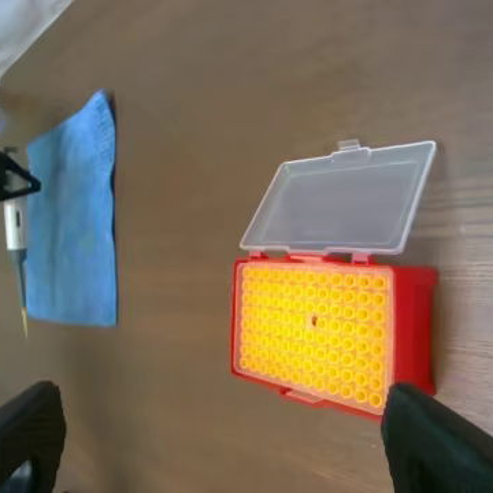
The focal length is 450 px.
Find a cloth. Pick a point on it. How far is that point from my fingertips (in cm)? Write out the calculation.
Where the fingertips would meet: pixel (223, 408), depth ≈ 9.7 cm
Cloth: pixel (70, 211), depth ≈ 65.4 cm
Forward = object depth - fingertip depth = 65.4 - 9.7 = 55.7 cm
Right of the fingertips ≈ -22.1 cm
Down from the fingertips ≈ -9.0 cm
Straight-line distance = sqrt(forward^2 + right^2 + down^2) = sqrt(55.7^2 + (-22.1)^2 + (-9.0)^2) = 60.6 cm
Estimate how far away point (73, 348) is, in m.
0.64
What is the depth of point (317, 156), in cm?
34.8
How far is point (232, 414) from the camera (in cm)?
40.4
